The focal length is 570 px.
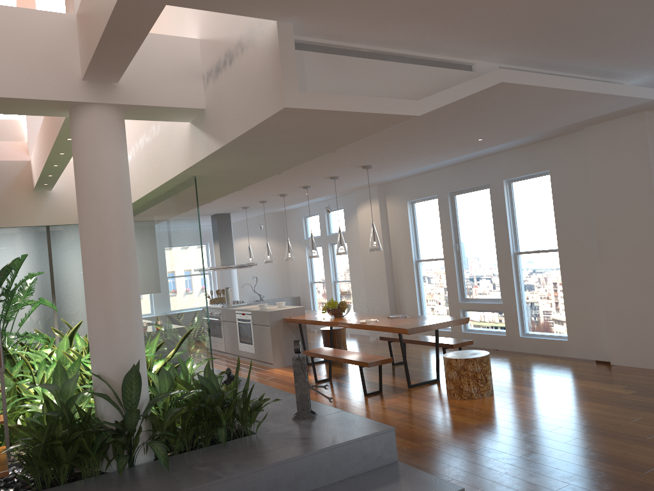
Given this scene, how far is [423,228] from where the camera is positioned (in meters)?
9.32

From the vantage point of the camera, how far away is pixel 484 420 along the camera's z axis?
15.8 feet

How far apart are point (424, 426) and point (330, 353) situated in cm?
203

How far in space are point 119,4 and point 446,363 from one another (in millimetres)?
4426

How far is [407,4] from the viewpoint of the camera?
2.81m

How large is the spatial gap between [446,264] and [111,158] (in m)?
6.21

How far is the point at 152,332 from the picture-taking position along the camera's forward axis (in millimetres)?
6074

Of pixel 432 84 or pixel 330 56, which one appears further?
pixel 432 84

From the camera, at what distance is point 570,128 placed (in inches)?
255

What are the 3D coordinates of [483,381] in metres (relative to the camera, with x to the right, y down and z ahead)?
(1.53, 1.33, 5.53)

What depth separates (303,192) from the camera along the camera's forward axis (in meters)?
8.45

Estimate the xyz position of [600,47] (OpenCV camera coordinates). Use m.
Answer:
(1.81, -1.31, 3.75)

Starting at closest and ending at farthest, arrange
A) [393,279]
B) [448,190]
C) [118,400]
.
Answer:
[118,400]
[448,190]
[393,279]

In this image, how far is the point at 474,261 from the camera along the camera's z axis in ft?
27.4

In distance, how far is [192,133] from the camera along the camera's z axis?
13.4 ft

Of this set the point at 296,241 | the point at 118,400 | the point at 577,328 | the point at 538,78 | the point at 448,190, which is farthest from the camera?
the point at 296,241

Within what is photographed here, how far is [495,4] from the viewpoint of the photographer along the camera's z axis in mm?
2908

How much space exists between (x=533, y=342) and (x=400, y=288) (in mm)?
2783

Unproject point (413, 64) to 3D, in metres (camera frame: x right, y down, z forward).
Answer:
(0.53, -1.11, 3.48)

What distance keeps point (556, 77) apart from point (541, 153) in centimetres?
335

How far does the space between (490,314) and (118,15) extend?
22.2 ft

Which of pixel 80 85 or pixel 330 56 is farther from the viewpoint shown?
pixel 80 85

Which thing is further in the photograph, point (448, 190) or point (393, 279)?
point (393, 279)
